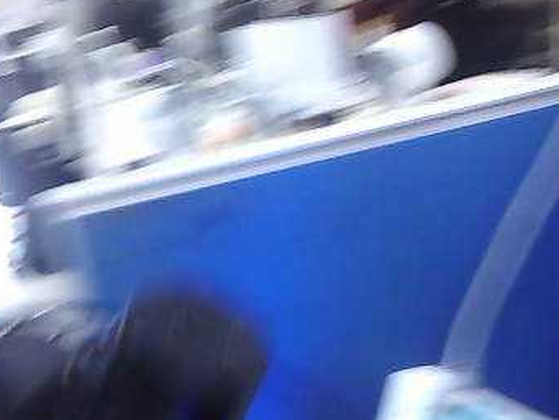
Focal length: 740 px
what is distance of the blue partition @ (372, 273) to the camera
Answer in centimeters. A rough figure will do. 72 cm
Distance from the spot at pixel (353, 235) to the blue partition @ (372, 273)? Answer in centimeters. A rough figure will do. 4 cm
What's the z-distance of the spot at pixel (231, 289) from the camera? Answer in centimeters. A rough figure will do. 69 cm
Is the spot at pixel (489, 61) less than 700 cm out from the lens? (yes/no) yes
Give me the range from the camera to the spot at pixel (446, 235). Answer in centimeters. A rough figure will do. 72 cm
Compute the depth of the spot at pixel (17, 404) in camera coordinates. Answer in centimeters. A rough figure will do. 31 cm
Which is closer to where the photo was taken from, the spot at pixel (353, 235) or the spot at pixel (266, 59)? the spot at pixel (353, 235)
